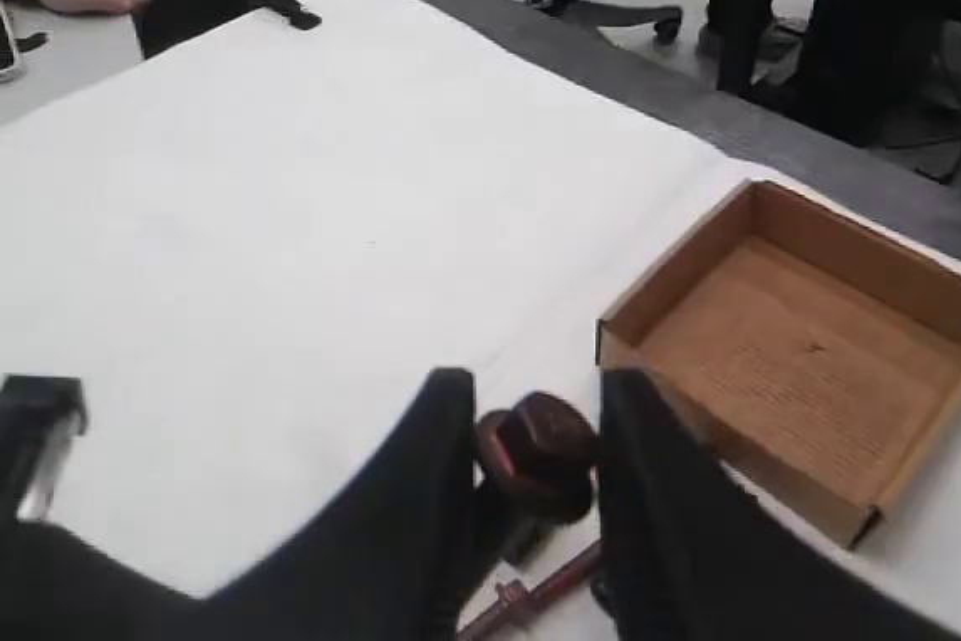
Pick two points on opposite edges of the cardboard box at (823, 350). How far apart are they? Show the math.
Actual span ≈ 15.7 cm
Endpoints: (676, 242), (942, 437)
Span in the image = √((942 − 676)² + (437 − 242)²) = 330 px
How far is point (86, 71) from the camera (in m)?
0.876
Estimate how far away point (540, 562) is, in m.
0.365
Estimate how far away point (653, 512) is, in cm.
8.1
